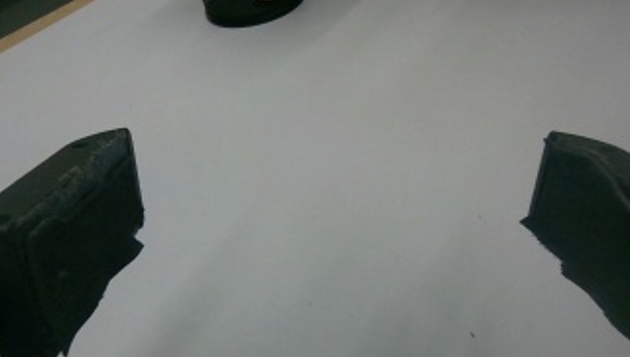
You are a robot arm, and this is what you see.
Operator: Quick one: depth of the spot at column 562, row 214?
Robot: 8.1 cm.
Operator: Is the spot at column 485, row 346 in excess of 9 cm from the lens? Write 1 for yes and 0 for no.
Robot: 1
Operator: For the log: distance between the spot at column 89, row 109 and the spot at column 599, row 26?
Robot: 32.2 cm.
